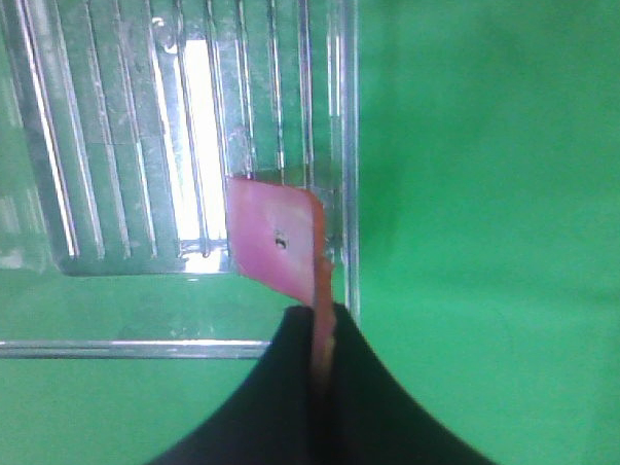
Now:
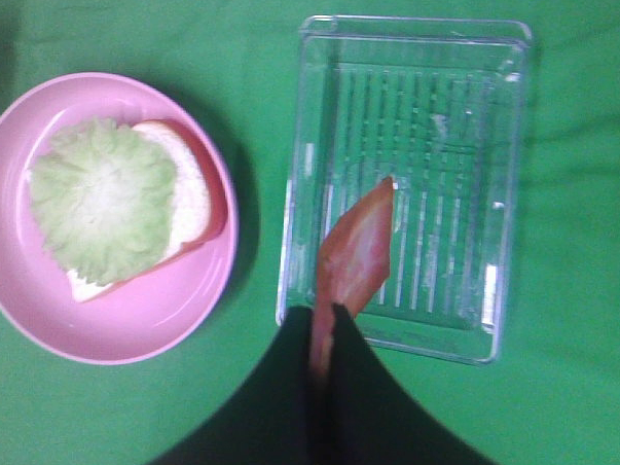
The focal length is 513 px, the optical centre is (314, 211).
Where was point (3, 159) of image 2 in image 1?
out of view
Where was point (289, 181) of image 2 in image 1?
out of view
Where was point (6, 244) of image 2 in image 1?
out of view
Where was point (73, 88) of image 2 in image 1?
out of view
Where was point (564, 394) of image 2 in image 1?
[474, 335]
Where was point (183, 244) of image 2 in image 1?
out of view
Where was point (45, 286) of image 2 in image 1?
out of view
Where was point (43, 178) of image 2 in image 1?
out of view
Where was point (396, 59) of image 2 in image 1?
out of view
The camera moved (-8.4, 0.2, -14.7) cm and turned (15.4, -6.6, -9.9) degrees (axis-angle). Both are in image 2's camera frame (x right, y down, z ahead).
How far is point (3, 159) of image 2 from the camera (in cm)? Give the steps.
Same point in image 1: out of view, so can't triangulate
Depth ~ 38.7 cm
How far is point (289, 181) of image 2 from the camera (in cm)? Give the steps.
Same point in image 1: out of view, so can't triangulate
Depth ~ 35.9 cm
